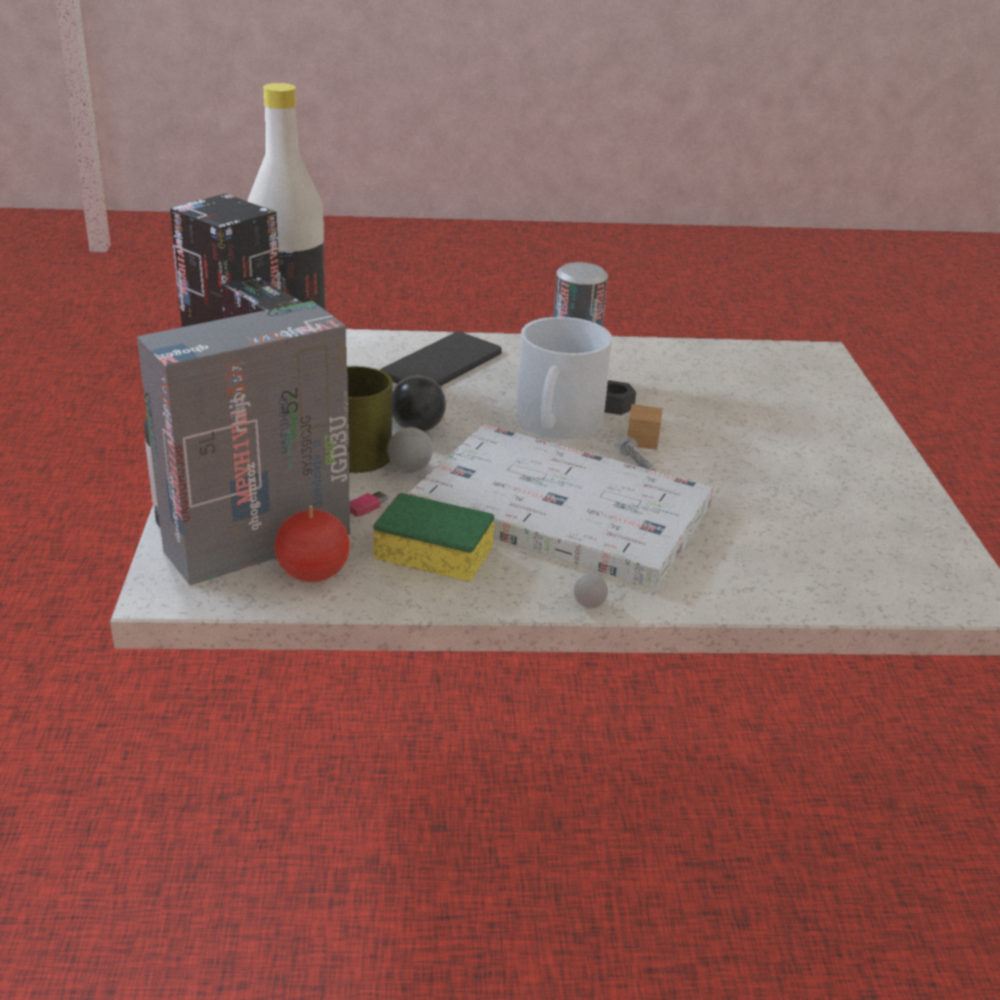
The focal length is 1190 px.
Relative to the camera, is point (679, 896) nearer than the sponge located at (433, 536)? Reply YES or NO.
NO
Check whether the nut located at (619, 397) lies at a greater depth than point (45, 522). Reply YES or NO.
NO
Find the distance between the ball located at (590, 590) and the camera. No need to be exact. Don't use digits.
three feet
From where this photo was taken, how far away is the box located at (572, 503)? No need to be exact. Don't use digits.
three feet
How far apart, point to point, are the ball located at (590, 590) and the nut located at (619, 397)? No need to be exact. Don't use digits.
one foot
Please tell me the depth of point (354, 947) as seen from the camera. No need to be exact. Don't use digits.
five feet
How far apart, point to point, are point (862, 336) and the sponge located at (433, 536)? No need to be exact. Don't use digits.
eight feet
